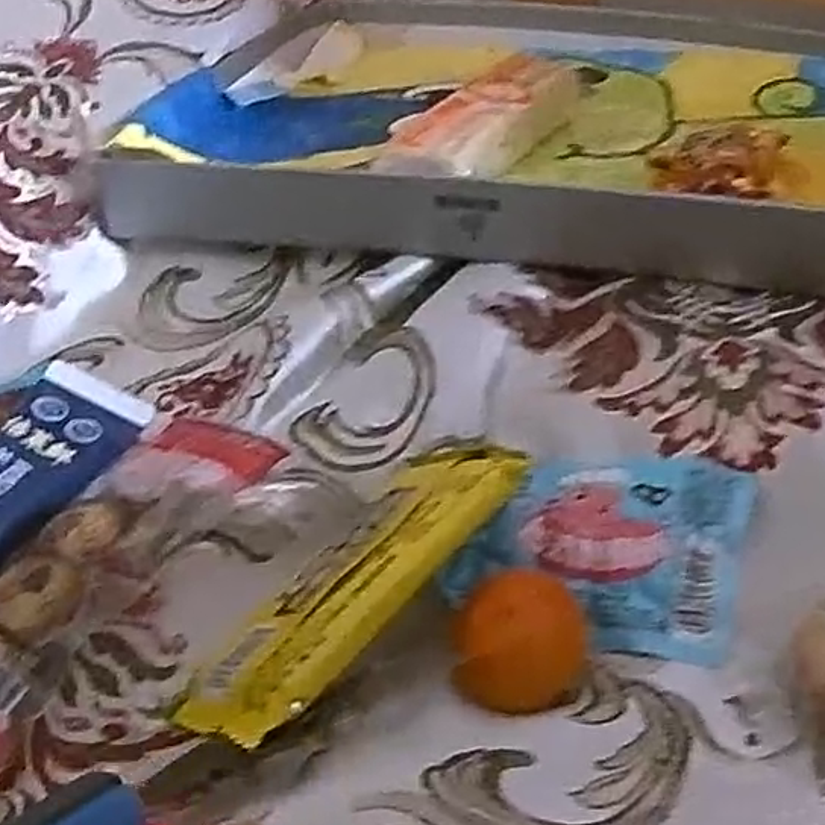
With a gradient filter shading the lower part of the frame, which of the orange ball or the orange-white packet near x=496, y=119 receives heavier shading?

The orange ball

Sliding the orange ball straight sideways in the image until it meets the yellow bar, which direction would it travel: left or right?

Left

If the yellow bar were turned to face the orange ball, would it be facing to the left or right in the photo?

Right

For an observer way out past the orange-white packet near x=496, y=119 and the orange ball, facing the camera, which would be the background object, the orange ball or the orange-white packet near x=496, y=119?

The orange ball

